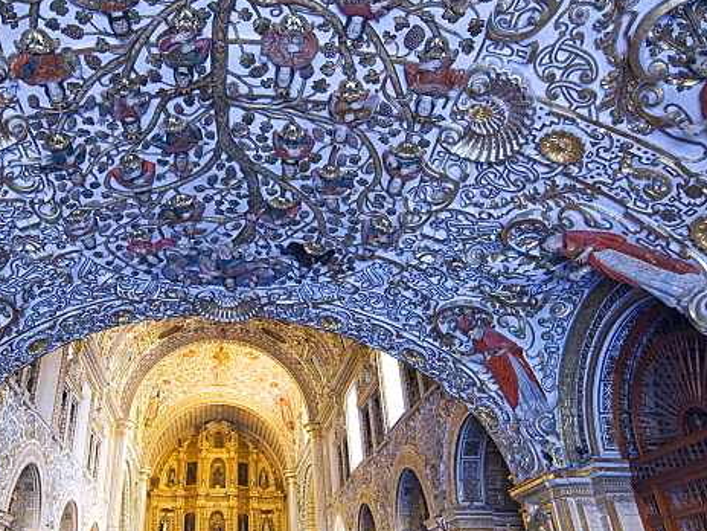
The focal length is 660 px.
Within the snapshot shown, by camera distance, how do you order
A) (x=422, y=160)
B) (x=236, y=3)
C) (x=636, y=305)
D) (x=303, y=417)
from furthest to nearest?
(x=303, y=417) > (x=636, y=305) > (x=422, y=160) > (x=236, y=3)

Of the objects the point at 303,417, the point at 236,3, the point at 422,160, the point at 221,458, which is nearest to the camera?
the point at 236,3

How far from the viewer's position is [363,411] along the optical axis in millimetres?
15246

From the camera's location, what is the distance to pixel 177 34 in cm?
457

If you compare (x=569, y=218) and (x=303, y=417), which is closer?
(x=569, y=218)

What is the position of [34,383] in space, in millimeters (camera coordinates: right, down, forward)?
(-6115, 2267, 11723)

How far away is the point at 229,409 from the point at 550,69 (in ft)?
88.8

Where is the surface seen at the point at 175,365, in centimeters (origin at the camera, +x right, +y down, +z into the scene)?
(-607, 337, 2157)

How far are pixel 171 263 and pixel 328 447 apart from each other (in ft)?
40.3

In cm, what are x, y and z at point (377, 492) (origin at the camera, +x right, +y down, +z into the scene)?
(36, 451, 1355)

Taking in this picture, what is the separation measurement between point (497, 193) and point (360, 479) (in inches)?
409

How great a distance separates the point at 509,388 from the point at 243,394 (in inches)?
736

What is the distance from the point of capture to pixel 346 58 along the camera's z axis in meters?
4.95

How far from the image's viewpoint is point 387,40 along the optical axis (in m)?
4.81

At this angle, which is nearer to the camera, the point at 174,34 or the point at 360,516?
the point at 174,34

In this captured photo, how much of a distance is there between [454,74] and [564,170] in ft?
4.27

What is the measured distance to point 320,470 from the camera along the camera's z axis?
18500mm

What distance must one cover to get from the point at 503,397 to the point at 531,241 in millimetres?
2329

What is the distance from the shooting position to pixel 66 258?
6646mm

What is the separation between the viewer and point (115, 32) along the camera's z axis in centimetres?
444

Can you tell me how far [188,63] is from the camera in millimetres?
4827

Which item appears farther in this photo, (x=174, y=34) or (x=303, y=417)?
(x=303, y=417)

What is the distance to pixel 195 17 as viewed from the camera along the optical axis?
14.7 ft
